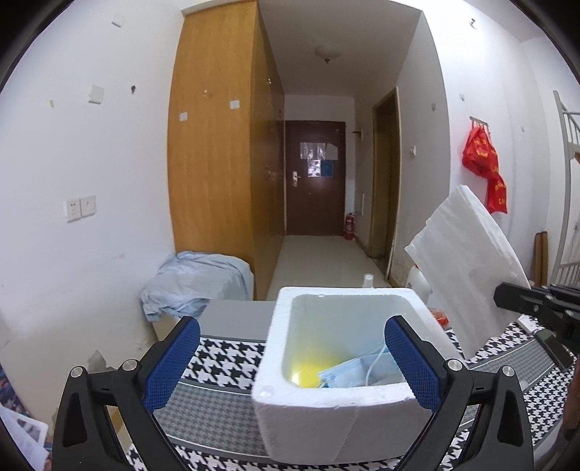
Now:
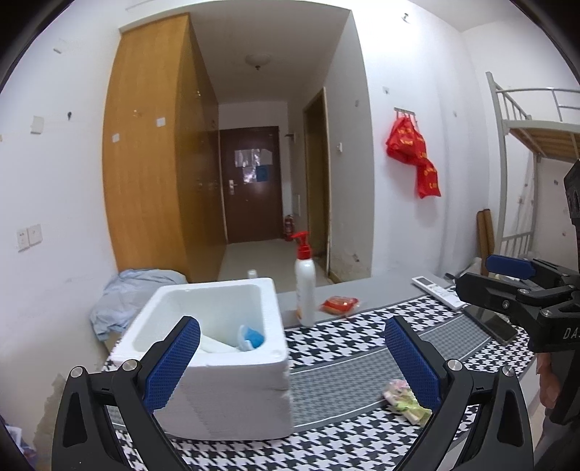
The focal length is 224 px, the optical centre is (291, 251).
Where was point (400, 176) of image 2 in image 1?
[472, 188]
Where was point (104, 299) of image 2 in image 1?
[158, 279]
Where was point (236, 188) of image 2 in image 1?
[300, 180]
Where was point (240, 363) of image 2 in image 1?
hidden
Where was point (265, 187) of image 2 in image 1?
[328, 182]
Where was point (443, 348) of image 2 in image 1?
[521, 370]
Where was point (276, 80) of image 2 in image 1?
[344, 75]
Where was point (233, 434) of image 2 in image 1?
[356, 458]
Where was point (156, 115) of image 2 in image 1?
[229, 97]
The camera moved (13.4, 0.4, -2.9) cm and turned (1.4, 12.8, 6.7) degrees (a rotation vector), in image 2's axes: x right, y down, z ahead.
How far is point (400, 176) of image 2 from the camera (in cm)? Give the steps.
In image 1: (472, 188)
Lens distortion: too large to triangulate
Depth ~ 137.6 cm
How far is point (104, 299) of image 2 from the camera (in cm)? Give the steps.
In image 1: (158, 279)
Lens distortion: too large to triangulate
Depth ~ 97.4 cm
